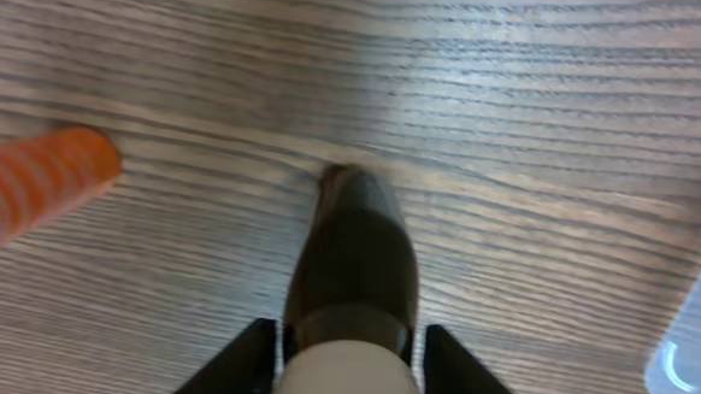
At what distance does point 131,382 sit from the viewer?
190mm

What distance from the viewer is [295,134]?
0.494 ft

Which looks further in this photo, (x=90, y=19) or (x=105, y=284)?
(x=105, y=284)

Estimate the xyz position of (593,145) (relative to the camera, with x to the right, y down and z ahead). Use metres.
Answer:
(0.093, -0.020, 0.150)

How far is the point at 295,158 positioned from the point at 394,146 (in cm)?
3.9

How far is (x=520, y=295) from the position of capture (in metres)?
0.171

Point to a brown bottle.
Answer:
[353,248]

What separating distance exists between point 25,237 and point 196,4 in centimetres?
12.5

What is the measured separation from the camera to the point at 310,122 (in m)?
0.149

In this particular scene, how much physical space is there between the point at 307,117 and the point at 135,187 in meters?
0.077

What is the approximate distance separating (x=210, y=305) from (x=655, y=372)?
0.211 meters

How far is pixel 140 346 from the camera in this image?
183 mm

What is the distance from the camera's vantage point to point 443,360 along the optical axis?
0.251 ft

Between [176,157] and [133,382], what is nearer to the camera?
[176,157]

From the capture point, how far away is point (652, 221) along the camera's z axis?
0.523 ft

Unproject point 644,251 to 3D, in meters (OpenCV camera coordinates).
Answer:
(0.124, 0.023, 0.164)

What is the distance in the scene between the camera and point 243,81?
5.69 inches
